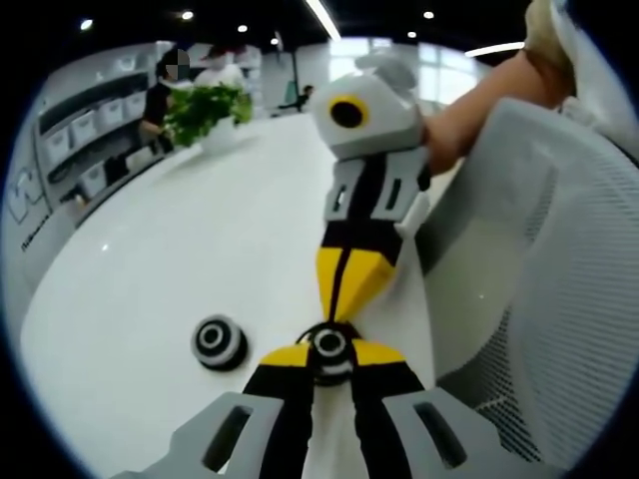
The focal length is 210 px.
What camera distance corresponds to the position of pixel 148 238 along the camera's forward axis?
271mm

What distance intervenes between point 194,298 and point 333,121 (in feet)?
0.665

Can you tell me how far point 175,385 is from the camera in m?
0.108

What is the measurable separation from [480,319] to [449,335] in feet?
0.111

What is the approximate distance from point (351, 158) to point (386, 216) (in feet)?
0.230

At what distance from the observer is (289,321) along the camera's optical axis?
16.0 centimetres

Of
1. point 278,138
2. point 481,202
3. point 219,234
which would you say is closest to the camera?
point 481,202

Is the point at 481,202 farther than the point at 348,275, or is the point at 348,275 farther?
the point at 481,202

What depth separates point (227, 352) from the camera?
12.0cm

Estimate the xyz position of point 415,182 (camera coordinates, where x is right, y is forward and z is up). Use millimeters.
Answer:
(57, 124, 41)

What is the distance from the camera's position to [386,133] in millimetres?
128

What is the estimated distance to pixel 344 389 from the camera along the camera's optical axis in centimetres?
11.6

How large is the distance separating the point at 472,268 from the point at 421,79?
16.811 ft

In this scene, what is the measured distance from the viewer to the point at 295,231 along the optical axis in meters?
0.249

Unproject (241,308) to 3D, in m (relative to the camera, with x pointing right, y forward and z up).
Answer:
(-0.076, 0.169, -0.056)

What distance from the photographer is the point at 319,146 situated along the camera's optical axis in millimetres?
554

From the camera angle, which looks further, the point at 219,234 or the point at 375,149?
the point at 219,234
